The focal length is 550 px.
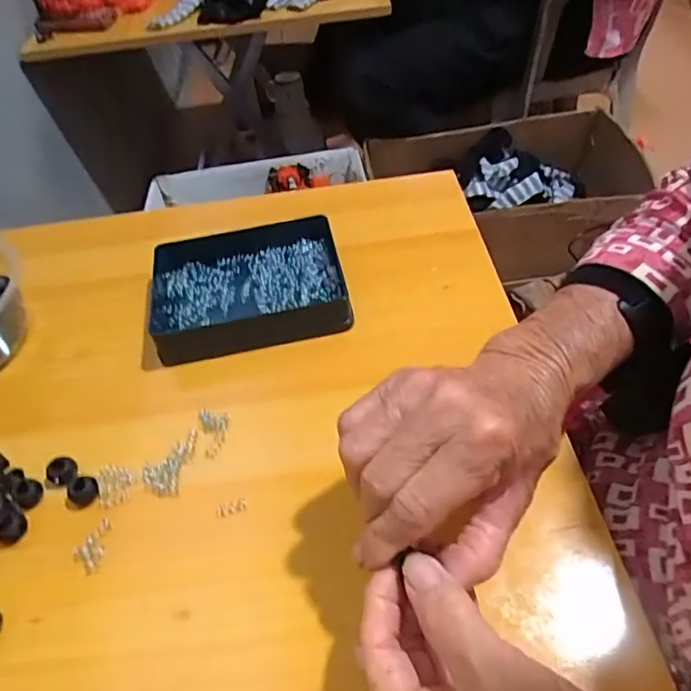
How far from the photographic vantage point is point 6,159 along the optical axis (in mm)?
909

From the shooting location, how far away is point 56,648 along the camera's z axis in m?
0.286

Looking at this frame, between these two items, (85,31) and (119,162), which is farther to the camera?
(119,162)

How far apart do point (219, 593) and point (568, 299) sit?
0.838 ft

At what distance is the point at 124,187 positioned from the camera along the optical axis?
1.211m

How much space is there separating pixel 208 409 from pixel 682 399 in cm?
28.5

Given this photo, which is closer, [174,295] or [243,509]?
[243,509]

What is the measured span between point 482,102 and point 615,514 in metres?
0.954

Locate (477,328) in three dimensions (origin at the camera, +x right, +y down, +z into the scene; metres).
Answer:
(0.098, -0.013, 0.405)

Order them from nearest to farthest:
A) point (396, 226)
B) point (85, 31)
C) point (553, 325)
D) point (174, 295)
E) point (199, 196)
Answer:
point (553, 325)
point (174, 295)
point (396, 226)
point (85, 31)
point (199, 196)

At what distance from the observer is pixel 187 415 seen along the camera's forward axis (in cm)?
37.5

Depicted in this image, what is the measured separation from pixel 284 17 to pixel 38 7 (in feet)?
1.455

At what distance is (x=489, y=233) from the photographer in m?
0.865

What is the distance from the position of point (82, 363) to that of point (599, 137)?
1026 mm

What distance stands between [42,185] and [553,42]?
3.152 feet

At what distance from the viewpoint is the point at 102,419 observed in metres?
0.384

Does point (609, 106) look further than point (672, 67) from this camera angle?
No

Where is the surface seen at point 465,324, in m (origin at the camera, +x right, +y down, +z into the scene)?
(0.090, -0.015, 0.410)

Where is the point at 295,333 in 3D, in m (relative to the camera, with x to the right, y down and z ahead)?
(-0.037, -0.009, 0.404)

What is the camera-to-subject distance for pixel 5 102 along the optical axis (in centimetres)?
88.3

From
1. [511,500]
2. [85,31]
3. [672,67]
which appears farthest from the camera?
[672,67]

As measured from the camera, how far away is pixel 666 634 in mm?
273

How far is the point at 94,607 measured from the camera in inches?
11.73
